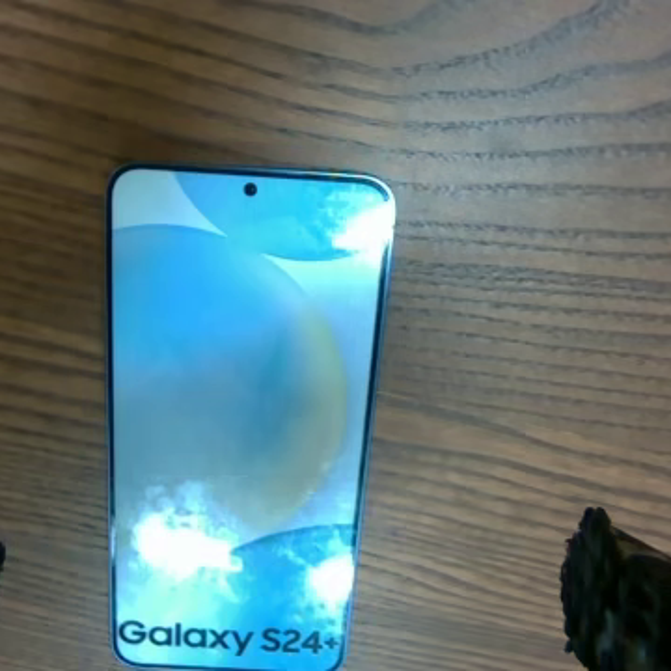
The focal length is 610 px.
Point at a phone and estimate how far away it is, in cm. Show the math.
Location: (246, 245)
Opposite edges: (109, 414), (372, 423)
Apparent size = sqrt((372 - 109)**2 + (423 - 414)**2) = 263 px
Actual size ~ 7.4 cm
Distance from the camera = focal length * actual size / apparent size = 610 * 7.4 / 263 = 17.2 cm
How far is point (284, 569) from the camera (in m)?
0.18
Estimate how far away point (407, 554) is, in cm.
19.5
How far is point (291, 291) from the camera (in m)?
0.16
